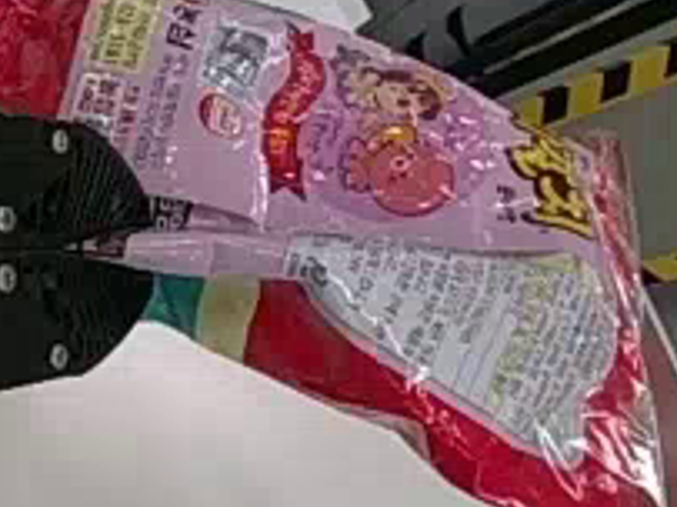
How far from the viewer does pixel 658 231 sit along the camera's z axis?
2.216m

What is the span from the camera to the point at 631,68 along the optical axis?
1.996 metres

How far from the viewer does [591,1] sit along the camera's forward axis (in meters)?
1.970

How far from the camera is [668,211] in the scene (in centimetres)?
217.7

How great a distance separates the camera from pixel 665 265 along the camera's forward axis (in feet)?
7.379

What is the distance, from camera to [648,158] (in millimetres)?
2149

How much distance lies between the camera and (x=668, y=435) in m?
3.023
